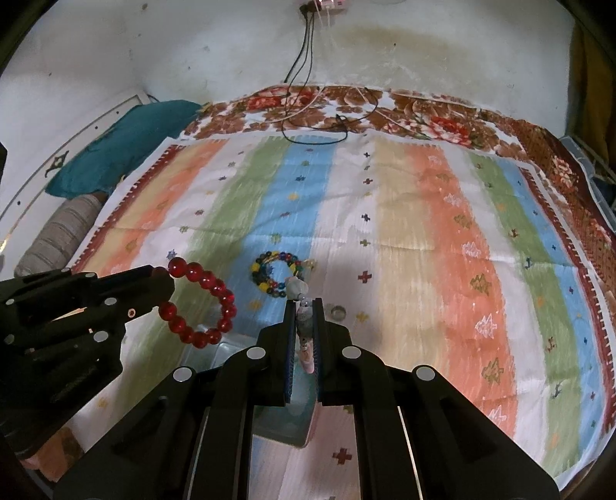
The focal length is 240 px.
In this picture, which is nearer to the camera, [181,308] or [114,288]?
[114,288]

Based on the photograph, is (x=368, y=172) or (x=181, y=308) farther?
(x=368, y=172)

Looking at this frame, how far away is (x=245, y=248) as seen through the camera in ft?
1.230

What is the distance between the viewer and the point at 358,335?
265mm

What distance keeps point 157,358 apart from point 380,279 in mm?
327

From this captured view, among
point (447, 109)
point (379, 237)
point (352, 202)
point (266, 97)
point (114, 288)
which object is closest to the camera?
point (114, 288)

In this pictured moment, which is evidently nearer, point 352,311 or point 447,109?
point 352,311

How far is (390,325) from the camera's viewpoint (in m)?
0.270

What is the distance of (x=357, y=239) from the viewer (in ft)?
1.180

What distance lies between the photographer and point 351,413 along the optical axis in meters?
0.207

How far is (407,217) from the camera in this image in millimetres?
382

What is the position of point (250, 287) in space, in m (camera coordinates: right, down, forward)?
(-0.081, 0.050, 0.327)

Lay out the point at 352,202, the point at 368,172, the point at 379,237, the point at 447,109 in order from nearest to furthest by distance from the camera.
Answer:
the point at 379,237, the point at 352,202, the point at 368,172, the point at 447,109

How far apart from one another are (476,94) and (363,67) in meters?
0.471

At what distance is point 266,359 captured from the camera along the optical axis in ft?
0.244

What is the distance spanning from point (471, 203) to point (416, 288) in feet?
0.887

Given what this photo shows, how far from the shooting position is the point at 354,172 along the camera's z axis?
482 mm

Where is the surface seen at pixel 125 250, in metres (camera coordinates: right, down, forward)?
(-0.386, -0.002, 0.395)

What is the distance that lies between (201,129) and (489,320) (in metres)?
0.991

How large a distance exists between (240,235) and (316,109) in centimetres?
59.3

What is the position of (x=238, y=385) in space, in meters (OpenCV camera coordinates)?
(-0.021, 0.041, 0.062)

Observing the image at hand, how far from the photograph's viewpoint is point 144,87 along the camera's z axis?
794 mm

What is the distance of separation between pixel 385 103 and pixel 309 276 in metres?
0.694
